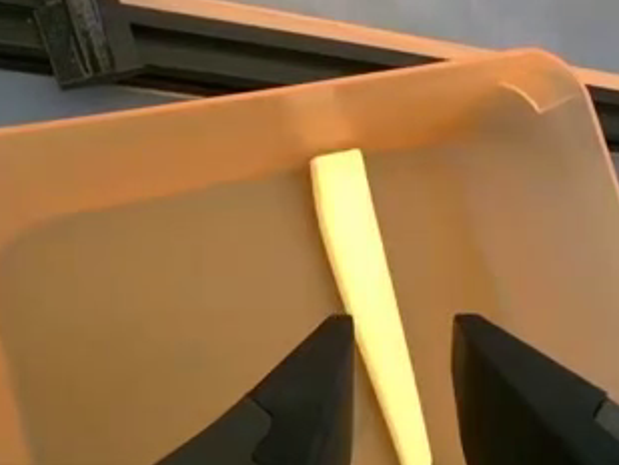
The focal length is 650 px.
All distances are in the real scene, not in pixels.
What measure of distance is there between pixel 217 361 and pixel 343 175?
0.075 m

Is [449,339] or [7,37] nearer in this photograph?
[7,37]

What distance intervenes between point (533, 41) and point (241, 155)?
4.274 ft

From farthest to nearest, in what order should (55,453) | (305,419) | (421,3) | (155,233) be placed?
(421,3)
(155,233)
(55,453)
(305,419)

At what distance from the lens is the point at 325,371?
82mm

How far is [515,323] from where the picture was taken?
24.0cm

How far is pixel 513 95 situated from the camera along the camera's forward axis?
0.684 ft

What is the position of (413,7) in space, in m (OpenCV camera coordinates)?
(0.208, -0.447, 1.274)

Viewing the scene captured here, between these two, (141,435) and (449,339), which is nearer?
(141,435)

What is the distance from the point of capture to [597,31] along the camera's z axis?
55.38 inches

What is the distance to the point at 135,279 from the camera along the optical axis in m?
0.212

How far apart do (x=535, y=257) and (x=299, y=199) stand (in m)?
0.086

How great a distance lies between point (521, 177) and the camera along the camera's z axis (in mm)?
224

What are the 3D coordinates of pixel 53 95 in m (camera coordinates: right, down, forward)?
(-0.083, -0.045, 0.215)

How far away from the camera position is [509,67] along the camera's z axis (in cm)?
19.4

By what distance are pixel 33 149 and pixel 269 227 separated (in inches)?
3.47

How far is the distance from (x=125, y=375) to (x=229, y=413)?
146 millimetres

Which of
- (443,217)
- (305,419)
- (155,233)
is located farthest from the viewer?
(443,217)

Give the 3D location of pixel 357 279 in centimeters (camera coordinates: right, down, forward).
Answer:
(1.7, 1.6, 22.1)

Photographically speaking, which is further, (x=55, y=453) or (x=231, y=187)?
(x=231, y=187)

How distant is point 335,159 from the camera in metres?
0.222

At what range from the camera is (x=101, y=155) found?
0.173 metres

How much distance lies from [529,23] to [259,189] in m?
1.299
